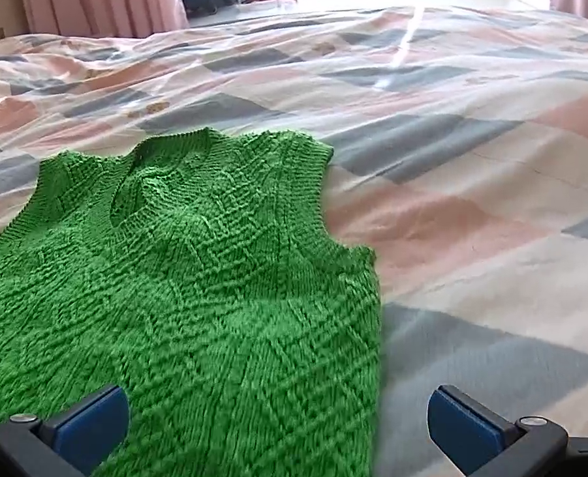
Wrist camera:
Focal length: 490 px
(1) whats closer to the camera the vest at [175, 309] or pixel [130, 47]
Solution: vest at [175, 309]
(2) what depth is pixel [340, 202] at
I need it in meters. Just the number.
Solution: 0.379
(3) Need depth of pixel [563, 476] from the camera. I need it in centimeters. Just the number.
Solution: 7.6
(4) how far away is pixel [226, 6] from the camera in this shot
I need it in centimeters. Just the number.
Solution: 214.0
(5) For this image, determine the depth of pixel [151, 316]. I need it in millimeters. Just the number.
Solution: 258
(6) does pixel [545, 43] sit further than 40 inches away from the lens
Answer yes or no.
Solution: No
